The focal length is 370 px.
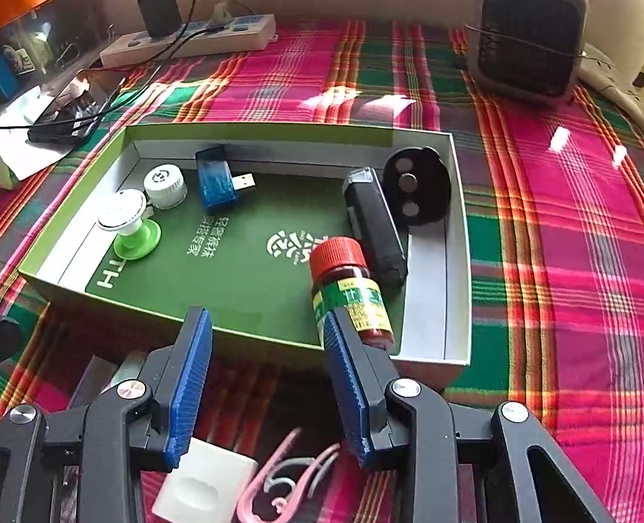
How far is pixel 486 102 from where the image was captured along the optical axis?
0.301 m

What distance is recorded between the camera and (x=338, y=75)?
1.121 ft

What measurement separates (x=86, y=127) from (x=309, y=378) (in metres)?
0.324

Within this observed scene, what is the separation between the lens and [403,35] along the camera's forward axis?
404 mm

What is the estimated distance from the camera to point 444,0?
0.395 metres

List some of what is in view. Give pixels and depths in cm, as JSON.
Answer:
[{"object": "red-capped bottle", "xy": [348, 285], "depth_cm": 16.2}, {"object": "pink clip", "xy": [285, 484], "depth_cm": 13.6}, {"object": "white charger cube", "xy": [203, 490], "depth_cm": 12.3}, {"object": "blue USB stick", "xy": [217, 182], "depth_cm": 22.8}, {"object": "green box", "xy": [110, 303], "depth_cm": 15.5}, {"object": "small grey heater", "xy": [530, 31], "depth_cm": 24.6}]

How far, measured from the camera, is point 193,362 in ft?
0.299

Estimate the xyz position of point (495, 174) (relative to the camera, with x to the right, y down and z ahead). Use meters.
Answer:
(0.129, -0.059, 0.246)

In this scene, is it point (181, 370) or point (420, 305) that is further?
point (420, 305)

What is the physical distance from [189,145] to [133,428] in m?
0.232

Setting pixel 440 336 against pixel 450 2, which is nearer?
pixel 440 336

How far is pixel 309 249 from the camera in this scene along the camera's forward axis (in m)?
0.214

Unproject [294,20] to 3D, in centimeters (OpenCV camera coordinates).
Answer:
(-2.9, -34.3, 45.3)

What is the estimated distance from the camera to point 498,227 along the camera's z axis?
0.219 m

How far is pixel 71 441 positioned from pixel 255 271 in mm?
151

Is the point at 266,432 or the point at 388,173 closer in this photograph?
the point at 266,432

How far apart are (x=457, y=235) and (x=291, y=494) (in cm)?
14.4

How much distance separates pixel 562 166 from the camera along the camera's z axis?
25.1cm
